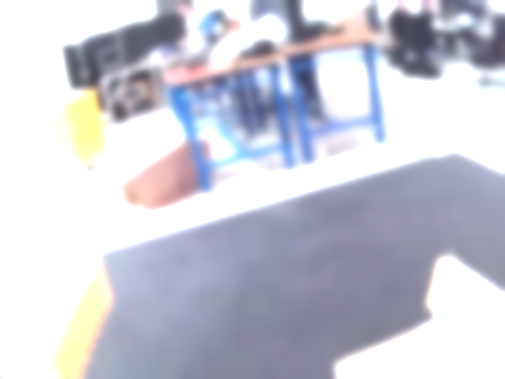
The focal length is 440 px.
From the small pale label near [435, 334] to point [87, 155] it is 5.16 metres.
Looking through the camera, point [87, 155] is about 4.90 metres away.
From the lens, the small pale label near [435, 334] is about 0.40 metres away.
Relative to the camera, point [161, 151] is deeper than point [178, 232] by 4.00 metres.
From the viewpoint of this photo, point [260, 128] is 4.86 metres away.
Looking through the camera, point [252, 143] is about 4.44 metres away.
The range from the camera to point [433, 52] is 6.22 metres.
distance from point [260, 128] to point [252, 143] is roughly 0.48 metres
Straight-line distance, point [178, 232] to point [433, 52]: 6.43 metres.
